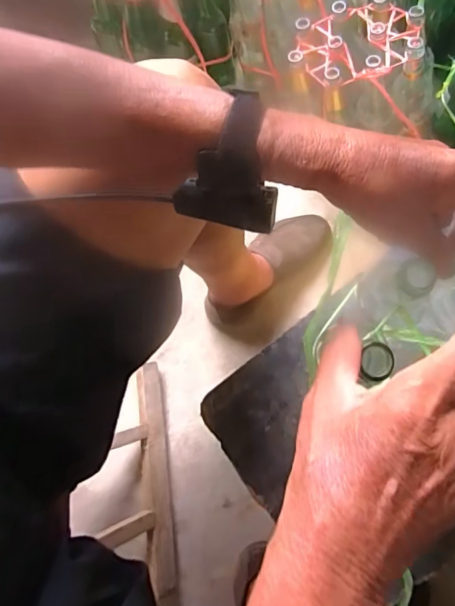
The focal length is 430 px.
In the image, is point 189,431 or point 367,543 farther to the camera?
point 189,431

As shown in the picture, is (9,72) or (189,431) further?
(189,431)

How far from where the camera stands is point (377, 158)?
0.781ft

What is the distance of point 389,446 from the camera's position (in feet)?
0.734

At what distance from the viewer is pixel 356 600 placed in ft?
0.738

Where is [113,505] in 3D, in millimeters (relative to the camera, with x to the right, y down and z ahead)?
(-149, 274, 782)

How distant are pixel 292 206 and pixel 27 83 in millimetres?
666

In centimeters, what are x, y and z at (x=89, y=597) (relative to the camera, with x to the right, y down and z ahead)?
(-9.2, 20.6, 42.0)

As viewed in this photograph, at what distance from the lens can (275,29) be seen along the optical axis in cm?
71.4

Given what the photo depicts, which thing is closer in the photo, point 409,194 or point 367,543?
point 367,543

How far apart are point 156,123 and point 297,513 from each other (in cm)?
21.4

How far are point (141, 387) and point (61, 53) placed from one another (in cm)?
60.2

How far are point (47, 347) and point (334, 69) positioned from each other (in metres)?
0.515

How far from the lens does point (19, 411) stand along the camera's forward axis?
407mm

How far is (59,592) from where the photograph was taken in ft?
1.371

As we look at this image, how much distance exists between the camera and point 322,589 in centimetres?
22.4

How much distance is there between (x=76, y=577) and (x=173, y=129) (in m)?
0.366

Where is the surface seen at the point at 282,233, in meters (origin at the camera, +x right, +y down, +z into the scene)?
(0.105, -0.137, 0.774)

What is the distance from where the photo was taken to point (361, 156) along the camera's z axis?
0.781 feet

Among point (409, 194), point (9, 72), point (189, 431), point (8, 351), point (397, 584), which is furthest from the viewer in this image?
point (189, 431)

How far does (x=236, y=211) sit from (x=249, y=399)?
0.316m

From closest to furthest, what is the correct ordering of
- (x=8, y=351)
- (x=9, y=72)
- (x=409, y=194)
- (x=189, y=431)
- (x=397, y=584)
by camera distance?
(x=9, y=72)
(x=409, y=194)
(x=8, y=351)
(x=397, y=584)
(x=189, y=431)

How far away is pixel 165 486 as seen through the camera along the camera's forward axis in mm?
756
